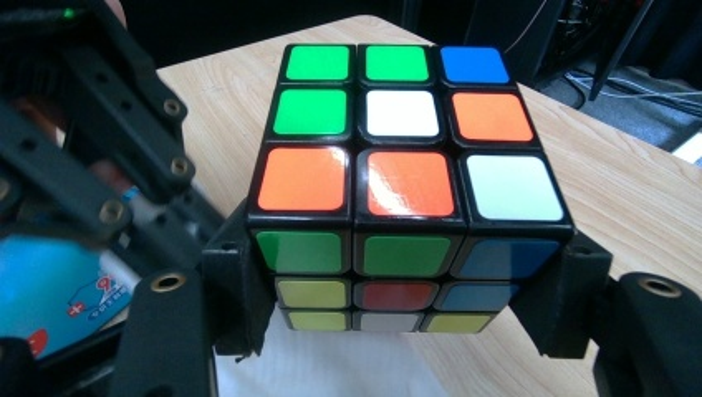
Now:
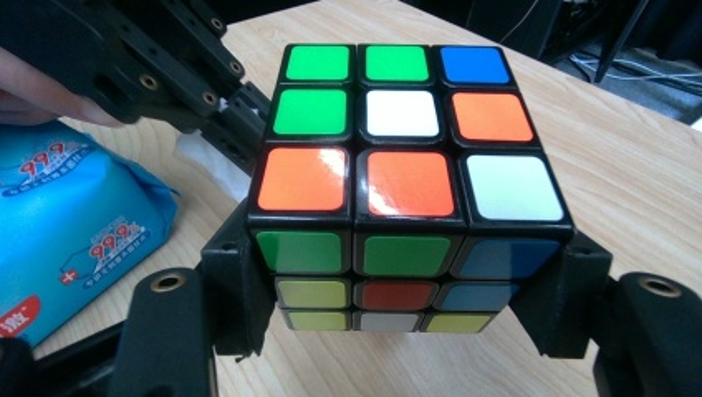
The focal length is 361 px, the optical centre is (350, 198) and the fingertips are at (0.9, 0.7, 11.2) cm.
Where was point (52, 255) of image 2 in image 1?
[60, 289]
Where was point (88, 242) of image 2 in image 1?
[95, 275]
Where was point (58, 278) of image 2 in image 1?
[66, 311]
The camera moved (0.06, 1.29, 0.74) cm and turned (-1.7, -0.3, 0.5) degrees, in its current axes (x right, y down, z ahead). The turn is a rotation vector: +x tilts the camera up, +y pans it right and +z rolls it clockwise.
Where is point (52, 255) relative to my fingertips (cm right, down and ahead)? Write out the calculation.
In image 1: (60, 289)
Lens distortion: small
Without the rotation = (60, 289) rotated by (1.7, 0.3, -0.5) degrees = (66, 280)
Disparity in y = 280 - 255 = 25 px
Pixels from centre = 280 - 198 = 82 px
Depth = (focal length · move down - pixels from centre · move ahead) / disparity = (361 · 1.29 - 82 · 0.74) / 25 = (465.69 - 60.68) / 25 = 405.01 / 25 = 16.2 cm
Right of the camera = (x - centre x) · depth / focal length = (52 - 350) · 16.2 / 361 = -13.4 cm
Down from the camera = (y - centre y) · depth / focal length = (255 - 198) · 16.2 / 361 = 2.6 cm
Offset = (right, down, depth) - fingertips = (-13.4, 2.6, 16.2) - (0.9, 0.7, 11.2) = (-14.3, 1.9, 5.0) cm
If I closed now, would that point be between the fingertips? no
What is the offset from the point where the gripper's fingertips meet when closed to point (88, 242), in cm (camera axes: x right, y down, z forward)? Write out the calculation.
In image 1: (95, 275)
Lens distortion: small
Without the rotation = (95, 275) rotated by (1.7, 0.3, -0.5) degrees = (100, 266)
Disparity in y = 266 - 242 = 24 px
Pixels from centre = 266 - 198 = 68 px
Depth = (focal length · move down - pixels from centre · move ahead) / disparity = (361 · 1.29 - 68 · 0.74) / 24 = (465.69 - 50.32) / 24 = 415.37 / 24 = 17.3 cm
Right of the camera = (x - centre x) · depth / focal length = (88 - 350) · 17.3 / 361 = -12.6 cm
Down from the camera = (y - centre y) · depth / focal length = (242 - 198) · 17.3 / 361 = 2.1 cm
Offset = (right, down, depth) - fingertips = (-12.6, 2.1, 17.3) - (0.9, 0.7, 11.2) = (-13.5, 1.4, 6.1) cm
If I closed now, would that point be between the fingertips? no
